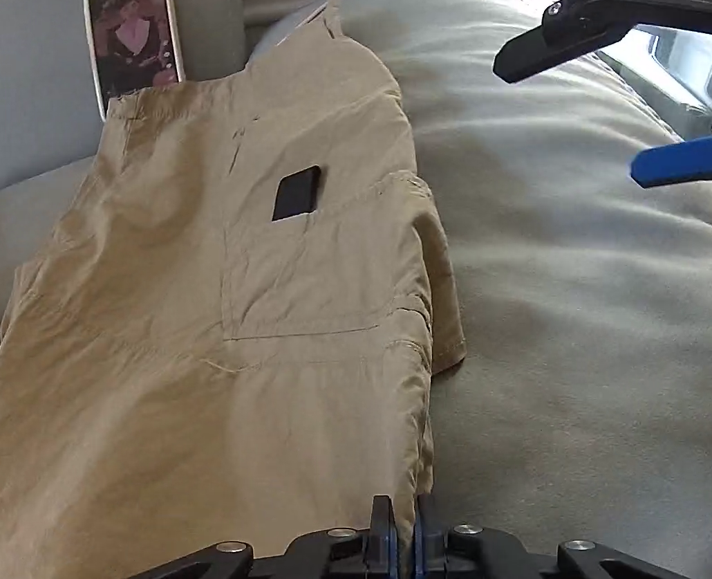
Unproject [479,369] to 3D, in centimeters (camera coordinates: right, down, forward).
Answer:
(4.7, 3.0, 18.9)

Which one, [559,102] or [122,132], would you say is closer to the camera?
[559,102]

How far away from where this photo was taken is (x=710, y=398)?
0.154 metres

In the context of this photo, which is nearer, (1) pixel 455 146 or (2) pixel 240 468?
(2) pixel 240 468

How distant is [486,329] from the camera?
0.199m

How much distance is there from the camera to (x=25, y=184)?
412 mm

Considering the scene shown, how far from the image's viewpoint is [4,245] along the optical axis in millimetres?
347

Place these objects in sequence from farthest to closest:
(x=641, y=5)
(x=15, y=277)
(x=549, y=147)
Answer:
(x=15, y=277), (x=549, y=147), (x=641, y=5)

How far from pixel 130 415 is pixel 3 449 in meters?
0.078

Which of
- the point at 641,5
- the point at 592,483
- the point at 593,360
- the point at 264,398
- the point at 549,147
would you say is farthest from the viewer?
the point at 549,147

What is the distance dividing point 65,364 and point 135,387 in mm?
50

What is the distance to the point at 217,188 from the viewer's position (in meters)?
0.339

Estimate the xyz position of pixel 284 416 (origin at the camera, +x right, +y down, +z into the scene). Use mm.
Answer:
(-28, 48, 192)

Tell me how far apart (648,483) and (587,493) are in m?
0.022

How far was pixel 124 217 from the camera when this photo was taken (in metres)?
0.333

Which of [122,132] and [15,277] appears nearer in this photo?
[15,277]

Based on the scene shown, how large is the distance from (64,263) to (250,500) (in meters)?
0.207

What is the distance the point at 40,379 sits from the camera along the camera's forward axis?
0.725ft

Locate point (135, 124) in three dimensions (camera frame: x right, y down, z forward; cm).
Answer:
(-19.6, -15.2, 41.0)

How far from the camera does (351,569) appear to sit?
8.7 centimetres

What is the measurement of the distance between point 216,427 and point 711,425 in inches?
7.65

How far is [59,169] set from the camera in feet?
1.385

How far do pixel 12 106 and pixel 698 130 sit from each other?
0.700 m
